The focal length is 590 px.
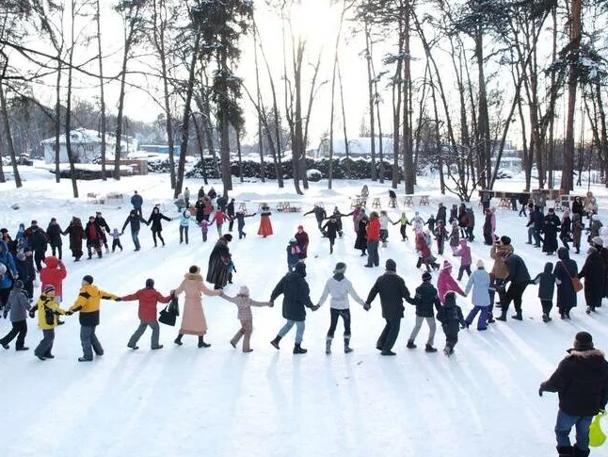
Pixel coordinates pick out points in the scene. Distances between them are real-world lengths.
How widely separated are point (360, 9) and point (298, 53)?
6783mm

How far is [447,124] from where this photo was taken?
107 ft

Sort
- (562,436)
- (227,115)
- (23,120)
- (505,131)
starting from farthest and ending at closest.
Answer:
(505,131) > (227,115) > (23,120) > (562,436)

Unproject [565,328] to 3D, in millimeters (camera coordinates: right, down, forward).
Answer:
(4583, 1751, 10346)

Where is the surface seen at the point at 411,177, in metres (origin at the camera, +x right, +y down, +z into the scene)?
(6.47, -3.05, 35.58)

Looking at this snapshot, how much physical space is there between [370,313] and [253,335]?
2566 millimetres

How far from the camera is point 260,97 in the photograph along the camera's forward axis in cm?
4105

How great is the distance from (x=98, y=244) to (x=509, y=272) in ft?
38.8

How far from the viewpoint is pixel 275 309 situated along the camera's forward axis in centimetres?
1190

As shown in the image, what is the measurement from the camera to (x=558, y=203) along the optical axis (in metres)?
27.2

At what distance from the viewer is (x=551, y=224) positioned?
17.1 metres

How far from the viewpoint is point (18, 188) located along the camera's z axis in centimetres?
3283

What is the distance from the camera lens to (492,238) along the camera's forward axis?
62.8 feet

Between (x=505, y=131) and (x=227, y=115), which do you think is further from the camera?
(x=505, y=131)

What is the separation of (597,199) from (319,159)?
82.1ft

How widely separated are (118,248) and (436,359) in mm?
13139

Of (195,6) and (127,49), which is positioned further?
(195,6)

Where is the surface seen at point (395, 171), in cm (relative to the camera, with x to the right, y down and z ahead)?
(679, -424, 4384)

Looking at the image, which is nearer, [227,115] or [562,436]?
[562,436]

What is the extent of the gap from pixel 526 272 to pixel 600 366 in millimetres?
5510

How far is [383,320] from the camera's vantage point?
1099cm

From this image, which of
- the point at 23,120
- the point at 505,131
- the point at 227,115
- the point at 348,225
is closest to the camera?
the point at 23,120

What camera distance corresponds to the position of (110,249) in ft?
62.7
